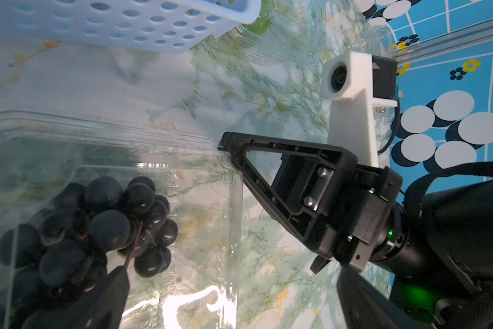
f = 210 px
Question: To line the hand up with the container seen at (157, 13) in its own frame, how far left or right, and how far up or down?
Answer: Left 1.5 inches, up 3.9 inches

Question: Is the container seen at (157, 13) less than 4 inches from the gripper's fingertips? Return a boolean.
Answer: False

